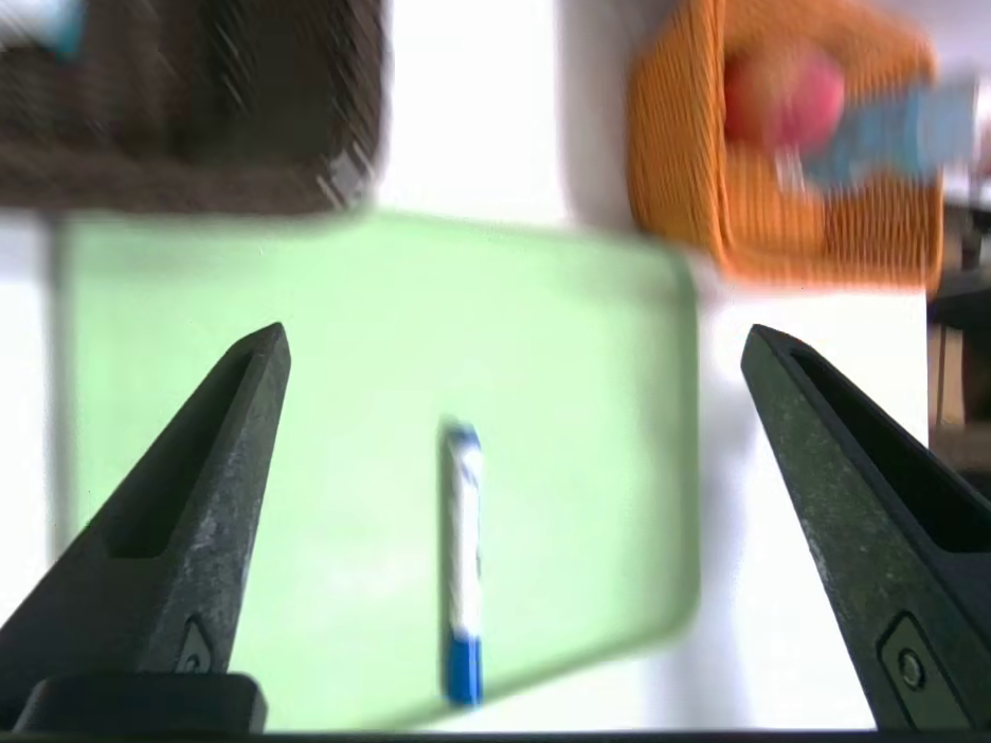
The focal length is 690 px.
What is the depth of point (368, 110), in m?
0.24
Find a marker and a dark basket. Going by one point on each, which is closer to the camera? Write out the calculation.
Marker: pixel (465, 448), depth ≈ 36.0 cm
Dark basket: pixel (211, 109), depth ≈ 29.3 cm
Comparison: 29.3 < 36.0
Answer: dark basket
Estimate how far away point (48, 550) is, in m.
0.27
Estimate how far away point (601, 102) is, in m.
0.44
